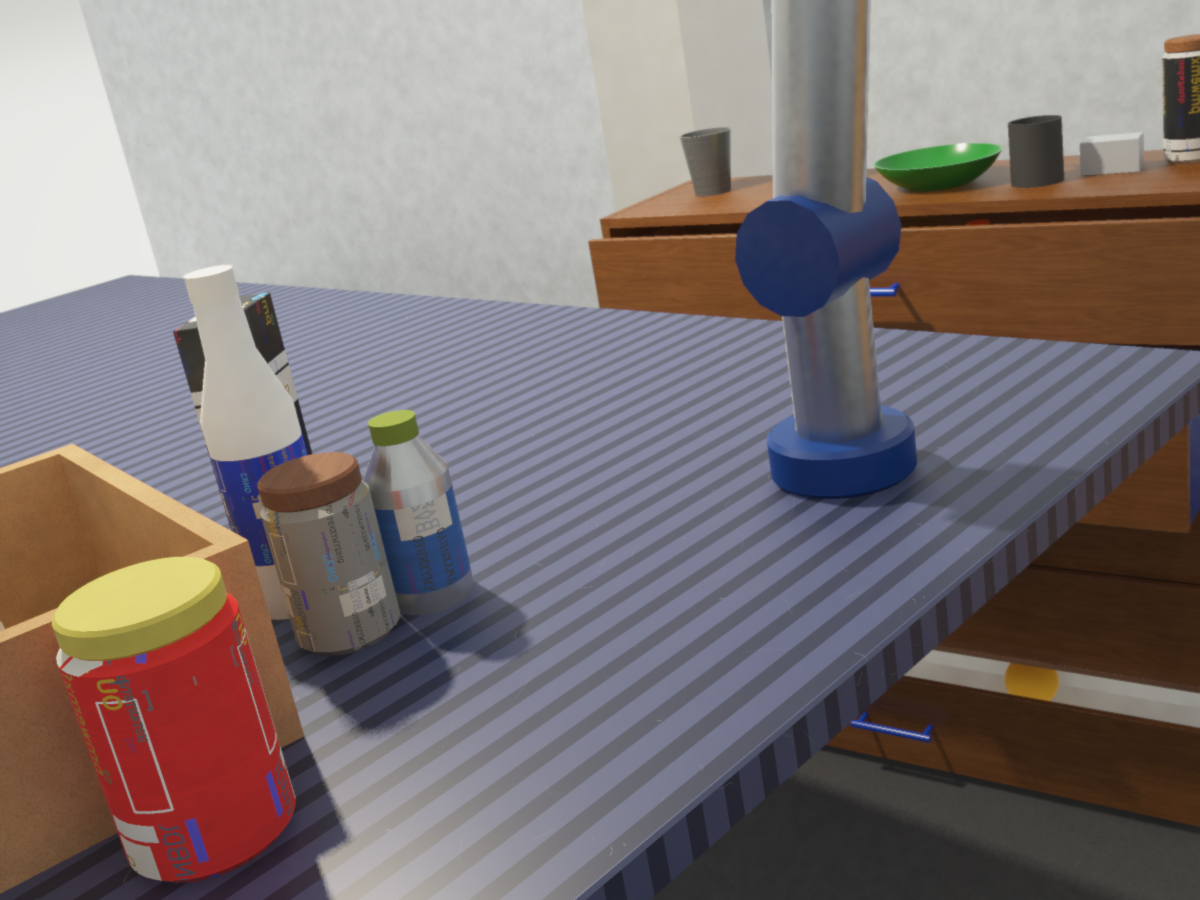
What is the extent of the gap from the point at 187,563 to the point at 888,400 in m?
0.625

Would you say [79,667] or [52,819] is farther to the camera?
[52,819]

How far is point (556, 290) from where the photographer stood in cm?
468.2

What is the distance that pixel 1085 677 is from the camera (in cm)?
201.3

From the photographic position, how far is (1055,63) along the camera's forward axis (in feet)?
11.213

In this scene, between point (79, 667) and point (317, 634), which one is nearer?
point (79, 667)

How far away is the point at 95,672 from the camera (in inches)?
21.80

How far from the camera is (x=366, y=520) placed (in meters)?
0.771

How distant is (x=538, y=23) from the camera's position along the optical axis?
14.068ft

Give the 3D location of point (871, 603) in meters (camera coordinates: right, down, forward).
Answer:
(0.157, 0.089, 0.735)

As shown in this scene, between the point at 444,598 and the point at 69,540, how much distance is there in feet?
0.922

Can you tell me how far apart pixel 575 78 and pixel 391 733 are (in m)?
3.864

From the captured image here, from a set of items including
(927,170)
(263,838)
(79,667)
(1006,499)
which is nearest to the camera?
(79,667)

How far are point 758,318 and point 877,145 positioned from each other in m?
2.199

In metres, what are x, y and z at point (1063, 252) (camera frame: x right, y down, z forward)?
(0.555, -0.236, 1.521)

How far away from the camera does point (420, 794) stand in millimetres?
631

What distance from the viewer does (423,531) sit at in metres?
0.800
